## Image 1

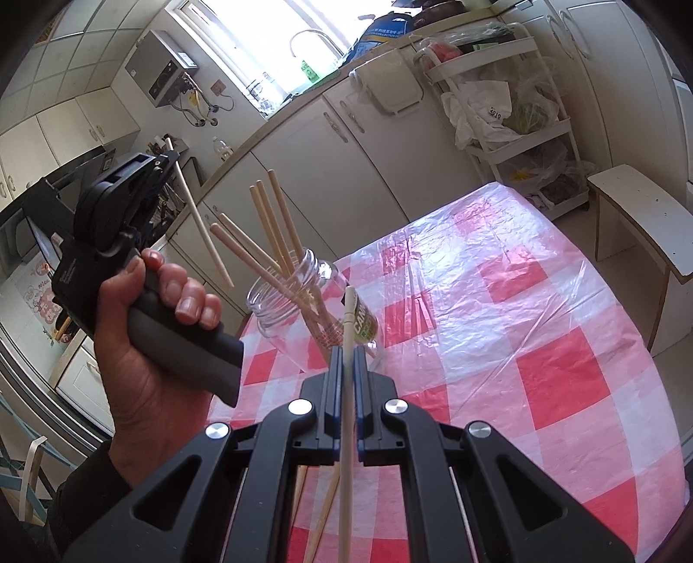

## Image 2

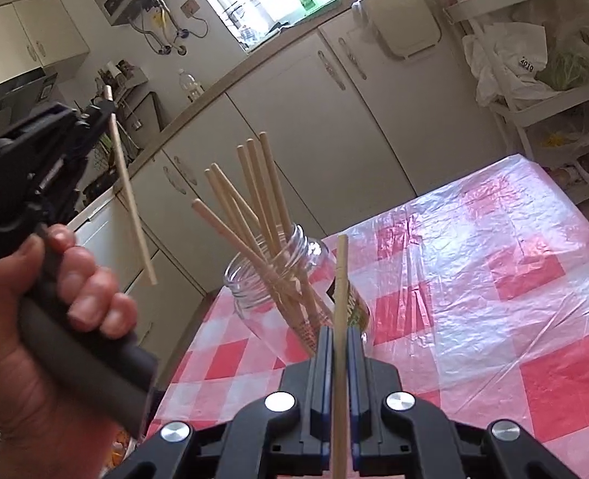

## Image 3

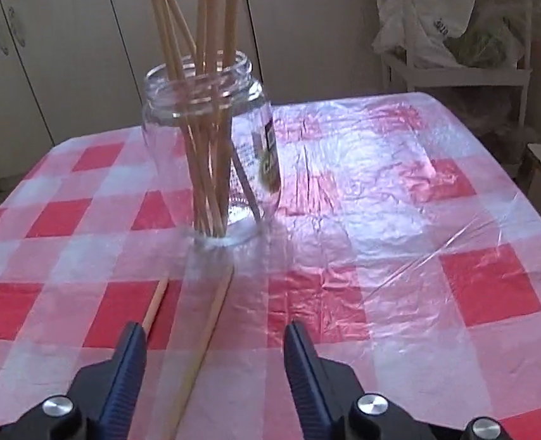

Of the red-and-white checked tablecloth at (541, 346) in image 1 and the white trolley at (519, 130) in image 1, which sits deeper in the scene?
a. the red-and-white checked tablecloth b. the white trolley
b
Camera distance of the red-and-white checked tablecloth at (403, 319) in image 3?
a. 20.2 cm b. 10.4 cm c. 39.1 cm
a
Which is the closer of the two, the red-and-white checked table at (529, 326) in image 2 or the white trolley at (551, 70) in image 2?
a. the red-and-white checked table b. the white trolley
a
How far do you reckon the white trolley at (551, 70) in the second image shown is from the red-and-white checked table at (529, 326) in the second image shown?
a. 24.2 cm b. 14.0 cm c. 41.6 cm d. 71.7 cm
d
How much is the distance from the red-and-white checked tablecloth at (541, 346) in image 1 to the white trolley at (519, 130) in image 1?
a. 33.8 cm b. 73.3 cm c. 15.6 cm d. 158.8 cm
b
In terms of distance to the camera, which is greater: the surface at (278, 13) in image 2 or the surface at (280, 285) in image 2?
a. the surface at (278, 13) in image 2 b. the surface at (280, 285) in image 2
a
